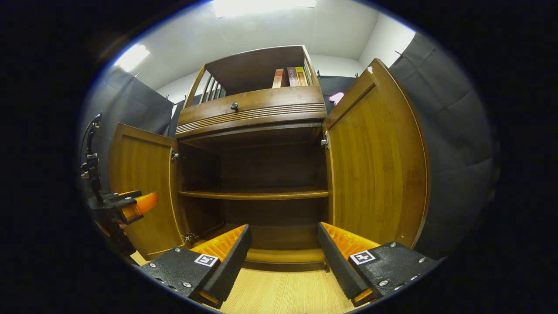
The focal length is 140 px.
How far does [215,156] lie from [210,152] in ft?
0.172

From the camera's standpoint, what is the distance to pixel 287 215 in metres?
0.731

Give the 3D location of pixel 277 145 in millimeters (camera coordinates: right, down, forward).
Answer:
(-11, -90, 758)

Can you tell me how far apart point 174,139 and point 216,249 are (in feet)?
1.766

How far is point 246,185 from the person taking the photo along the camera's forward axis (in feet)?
2.449

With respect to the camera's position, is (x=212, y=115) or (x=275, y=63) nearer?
(x=212, y=115)

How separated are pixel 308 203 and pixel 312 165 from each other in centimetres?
24.1

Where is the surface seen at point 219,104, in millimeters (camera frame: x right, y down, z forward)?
(-229, -237, 453)

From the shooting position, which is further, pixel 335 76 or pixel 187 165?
pixel 335 76

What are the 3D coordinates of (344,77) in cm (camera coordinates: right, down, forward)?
(60.0, -87.5, 98.2)

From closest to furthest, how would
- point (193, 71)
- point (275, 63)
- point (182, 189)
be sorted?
point (182, 189) → point (275, 63) → point (193, 71)

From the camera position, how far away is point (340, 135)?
0.967ft

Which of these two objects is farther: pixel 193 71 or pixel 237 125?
pixel 193 71

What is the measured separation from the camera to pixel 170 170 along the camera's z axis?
16.21 inches

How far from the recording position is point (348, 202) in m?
0.264

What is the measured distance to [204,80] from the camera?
1.238m

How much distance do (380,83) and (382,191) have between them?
167 millimetres

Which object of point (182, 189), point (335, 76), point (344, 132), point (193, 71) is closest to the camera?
point (344, 132)

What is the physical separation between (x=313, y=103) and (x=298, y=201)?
56.7 cm

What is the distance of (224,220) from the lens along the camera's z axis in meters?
0.748

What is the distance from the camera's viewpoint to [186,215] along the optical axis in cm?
45.5

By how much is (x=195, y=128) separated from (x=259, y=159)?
398 mm

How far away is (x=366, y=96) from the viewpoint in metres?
0.164
